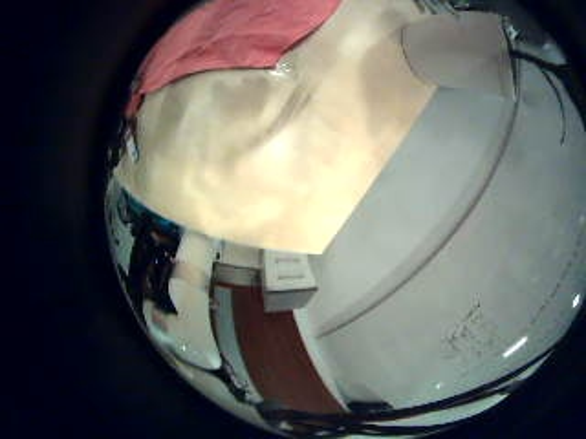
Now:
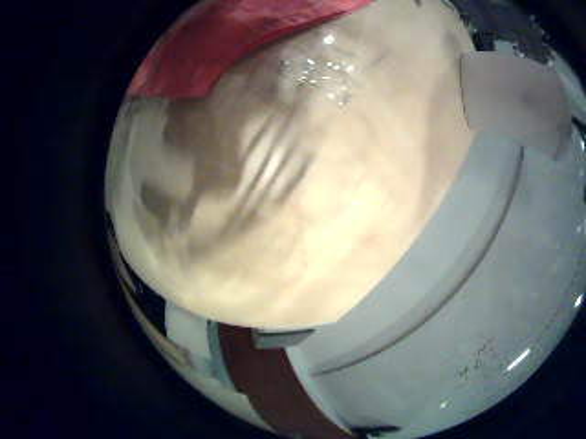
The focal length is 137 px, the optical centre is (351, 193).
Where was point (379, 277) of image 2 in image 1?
[351, 206]
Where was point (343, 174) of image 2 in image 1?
[302, 114]
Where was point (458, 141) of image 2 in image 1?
[409, 93]
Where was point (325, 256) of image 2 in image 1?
[298, 169]
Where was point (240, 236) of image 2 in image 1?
[249, 150]
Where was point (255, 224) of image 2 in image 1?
[257, 141]
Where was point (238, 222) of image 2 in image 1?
[249, 141]
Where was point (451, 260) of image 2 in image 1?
[437, 217]
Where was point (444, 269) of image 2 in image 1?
[430, 225]
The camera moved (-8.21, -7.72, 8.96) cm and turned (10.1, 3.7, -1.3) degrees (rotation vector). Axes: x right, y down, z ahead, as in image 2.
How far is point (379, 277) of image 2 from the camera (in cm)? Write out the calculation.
Same point in image 1: (351, 206)
Lens distortion: too large to triangulate
Estimated depth ≈ 25.0 cm
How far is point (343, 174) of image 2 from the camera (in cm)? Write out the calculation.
Same point in image 1: (302, 114)
Lens distortion: too large to triangulate
Estimated depth ≈ 11.7 cm
